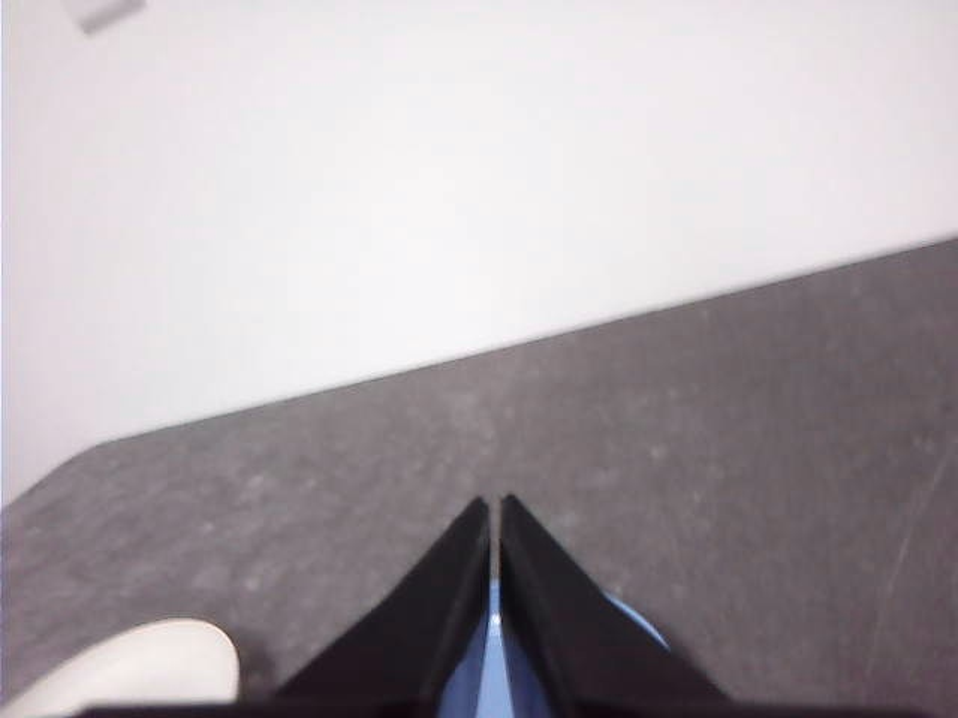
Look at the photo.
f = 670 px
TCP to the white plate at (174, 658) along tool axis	24.9 centimeters
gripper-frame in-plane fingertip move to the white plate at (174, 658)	Left by 21.4 centimeters, down by 28.4 centimeters
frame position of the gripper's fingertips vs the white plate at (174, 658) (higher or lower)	Higher
